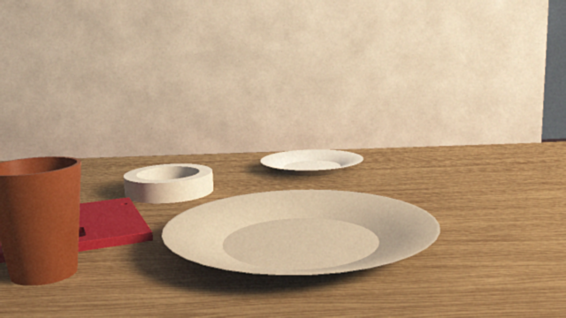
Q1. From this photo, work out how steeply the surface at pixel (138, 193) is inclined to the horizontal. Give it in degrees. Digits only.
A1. 90

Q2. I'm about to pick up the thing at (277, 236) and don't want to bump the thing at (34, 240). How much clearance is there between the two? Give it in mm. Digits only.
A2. 67

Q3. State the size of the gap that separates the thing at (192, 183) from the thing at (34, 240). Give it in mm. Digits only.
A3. 185

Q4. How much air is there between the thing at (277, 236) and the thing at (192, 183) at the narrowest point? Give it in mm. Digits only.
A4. 87

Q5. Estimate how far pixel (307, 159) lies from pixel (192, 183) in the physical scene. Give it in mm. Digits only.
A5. 235

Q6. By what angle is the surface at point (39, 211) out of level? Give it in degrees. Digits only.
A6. 83

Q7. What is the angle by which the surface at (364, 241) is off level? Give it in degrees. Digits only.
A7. 0

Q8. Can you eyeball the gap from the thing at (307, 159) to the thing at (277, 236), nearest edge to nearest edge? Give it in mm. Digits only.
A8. 126

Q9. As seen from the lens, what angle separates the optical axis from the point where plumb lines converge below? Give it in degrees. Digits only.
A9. 79

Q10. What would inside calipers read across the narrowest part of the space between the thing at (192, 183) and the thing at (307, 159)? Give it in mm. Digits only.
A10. 84

